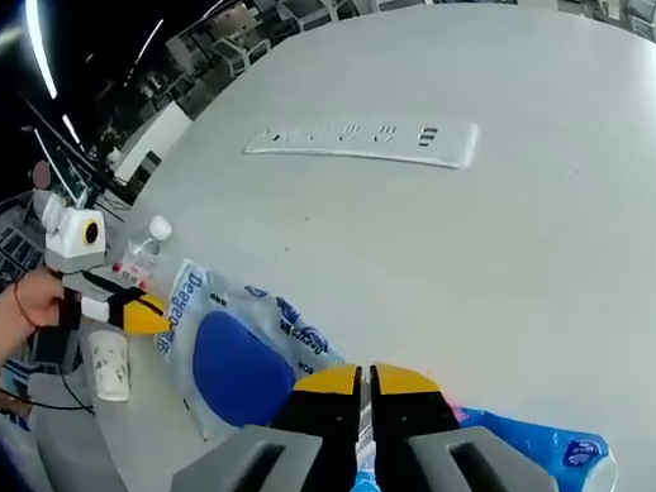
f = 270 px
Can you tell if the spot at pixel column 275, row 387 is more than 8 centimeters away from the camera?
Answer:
yes
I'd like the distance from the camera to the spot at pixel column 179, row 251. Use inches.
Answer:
12 inches
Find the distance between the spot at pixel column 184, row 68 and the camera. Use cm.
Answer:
363 centimeters
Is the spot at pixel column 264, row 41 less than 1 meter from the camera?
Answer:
no
